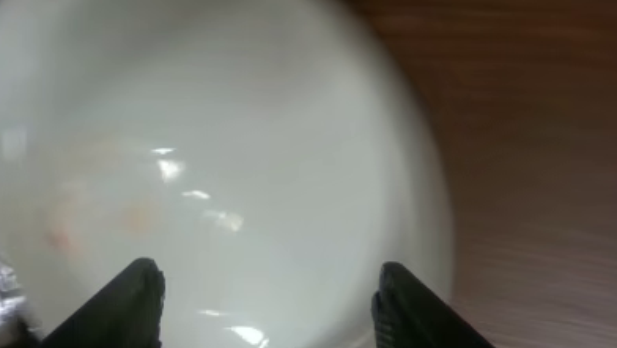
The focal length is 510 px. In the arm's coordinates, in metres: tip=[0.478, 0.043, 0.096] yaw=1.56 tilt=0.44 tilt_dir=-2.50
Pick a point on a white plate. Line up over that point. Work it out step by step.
White plate: at (194, 133)
Where the gripper would land: (336, 177)
Gap right in the image ~ -0.054 m
Gap up in the image ~ 0.014 m
Image right, in the arm's axes = (cos(yaw), sin(yaw)) = (cos(1.56), sin(1.56)) = (0.011, 1.000)
Image up, in the arm's axes = (-sin(yaw), cos(yaw)) = (-1.000, 0.011)
Move = gap right * image right + gap up * image up = -0.054 * (0.011, 1.000) + 0.014 * (-1.000, 0.011) = (-0.015, -0.054) m
Goal = tip + move = (0.478, 0.043) + (-0.015, -0.054) = (0.463, -0.011) m
Length of the move = sqrt((-0.015)**2 + (-0.054)**2) = 0.056 m
Lined up before the move (within 0.02 m)? 0.056 >= 0.02, so no
